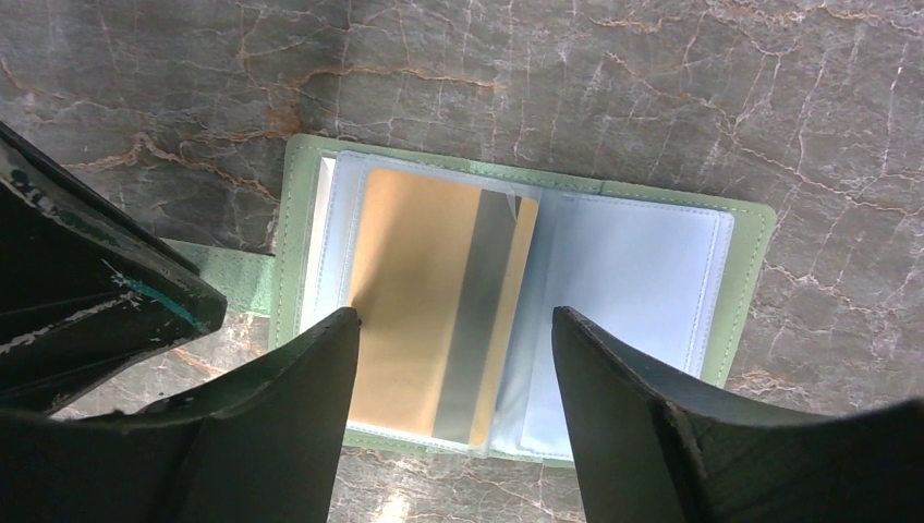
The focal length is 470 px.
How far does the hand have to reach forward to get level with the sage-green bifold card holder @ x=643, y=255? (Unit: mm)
about 20 millimetres
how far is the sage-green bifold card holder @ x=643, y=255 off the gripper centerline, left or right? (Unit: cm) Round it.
right 6 centimetres
